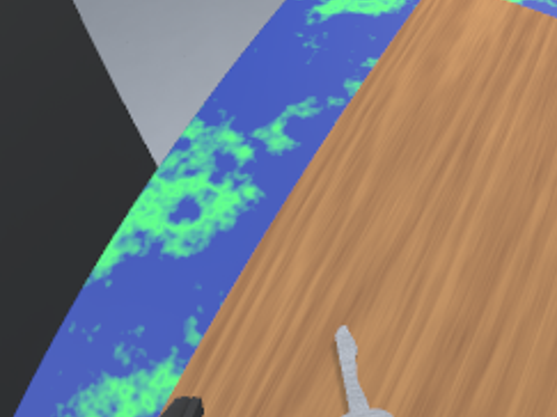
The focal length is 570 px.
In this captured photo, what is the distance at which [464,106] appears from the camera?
0.857 ft

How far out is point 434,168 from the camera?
0.24 meters

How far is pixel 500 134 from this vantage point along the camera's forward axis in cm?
25.0

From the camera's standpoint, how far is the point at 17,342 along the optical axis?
657 millimetres

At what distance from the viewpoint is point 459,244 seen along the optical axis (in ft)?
0.73

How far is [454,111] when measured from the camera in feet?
0.85

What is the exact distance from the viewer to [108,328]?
9.11 inches

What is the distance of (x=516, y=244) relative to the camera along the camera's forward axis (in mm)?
219
